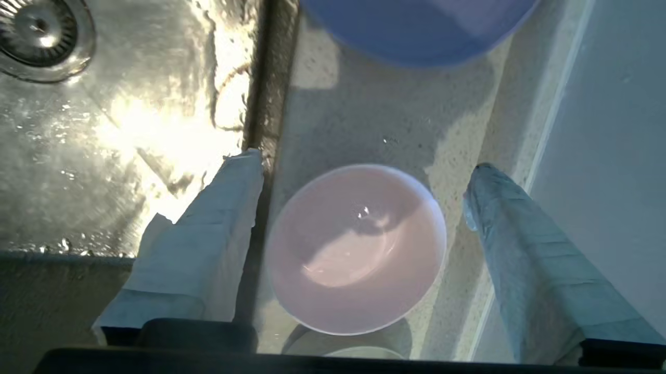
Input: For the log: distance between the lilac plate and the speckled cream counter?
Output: 6.6cm.
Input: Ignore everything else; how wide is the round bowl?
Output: 12.7cm.
